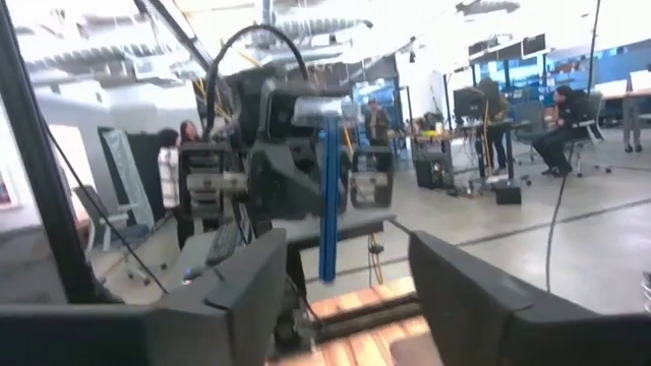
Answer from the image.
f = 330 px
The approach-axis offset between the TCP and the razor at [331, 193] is 0.09 metres.
